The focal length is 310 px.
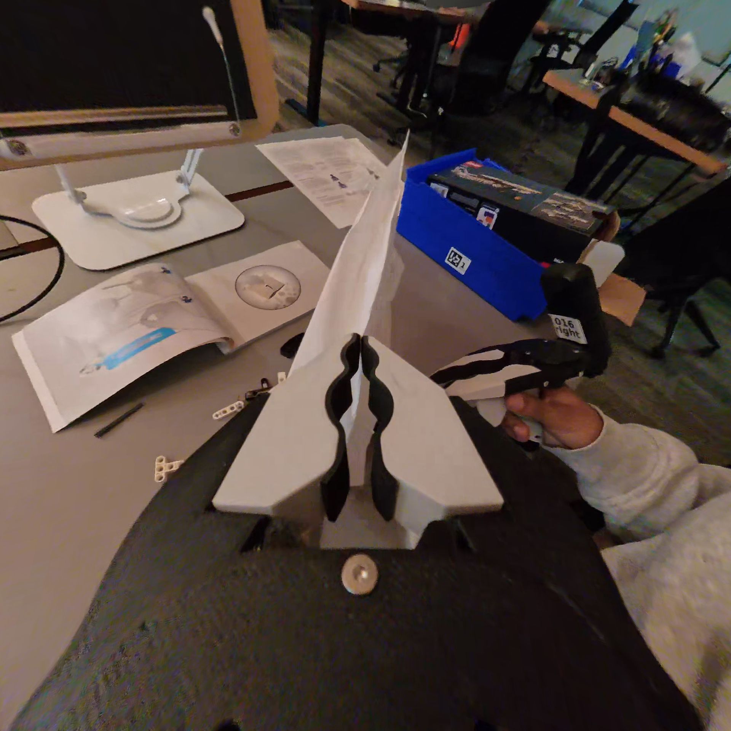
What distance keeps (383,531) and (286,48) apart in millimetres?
4312

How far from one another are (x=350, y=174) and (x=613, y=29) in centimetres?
428.1

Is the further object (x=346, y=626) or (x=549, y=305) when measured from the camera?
(x=549, y=305)

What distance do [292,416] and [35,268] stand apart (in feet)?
1.538

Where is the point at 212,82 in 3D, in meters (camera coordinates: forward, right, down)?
(0.326, -0.163, -0.301)

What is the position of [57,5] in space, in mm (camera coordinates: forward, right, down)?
(243, -245, -286)

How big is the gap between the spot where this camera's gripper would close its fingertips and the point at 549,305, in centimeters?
26.2

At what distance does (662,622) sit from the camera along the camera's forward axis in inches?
8.65

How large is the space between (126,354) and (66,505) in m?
0.135

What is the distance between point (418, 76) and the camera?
2595 millimetres

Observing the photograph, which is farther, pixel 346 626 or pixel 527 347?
pixel 527 347

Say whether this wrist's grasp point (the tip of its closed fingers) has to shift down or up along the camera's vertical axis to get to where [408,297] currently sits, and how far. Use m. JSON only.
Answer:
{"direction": "up", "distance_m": 0.092}

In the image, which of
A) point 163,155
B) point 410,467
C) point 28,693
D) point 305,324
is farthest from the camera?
point 163,155

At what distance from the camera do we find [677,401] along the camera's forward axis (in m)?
1.546

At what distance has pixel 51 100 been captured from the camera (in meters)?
0.260

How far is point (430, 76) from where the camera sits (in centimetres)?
196.2

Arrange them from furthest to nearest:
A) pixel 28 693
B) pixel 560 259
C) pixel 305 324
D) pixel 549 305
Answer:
pixel 560 259, pixel 305 324, pixel 549 305, pixel 28 693

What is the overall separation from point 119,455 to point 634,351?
2.215 metres

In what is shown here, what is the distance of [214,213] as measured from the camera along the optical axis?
471 millimetres

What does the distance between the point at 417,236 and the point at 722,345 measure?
2.538m

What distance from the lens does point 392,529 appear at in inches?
11.62

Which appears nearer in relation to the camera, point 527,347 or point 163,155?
point 527,347

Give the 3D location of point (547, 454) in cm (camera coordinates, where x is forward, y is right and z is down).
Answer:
(64.3, 38.1, 18.7)

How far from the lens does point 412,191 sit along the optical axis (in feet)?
1.582

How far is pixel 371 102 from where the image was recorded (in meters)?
2.746

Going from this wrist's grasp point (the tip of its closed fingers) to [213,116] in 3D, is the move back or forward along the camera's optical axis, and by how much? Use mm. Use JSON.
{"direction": "forward", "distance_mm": 186}

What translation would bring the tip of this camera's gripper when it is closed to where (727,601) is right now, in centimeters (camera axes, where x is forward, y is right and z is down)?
(5.8, 24.9, 17.7)
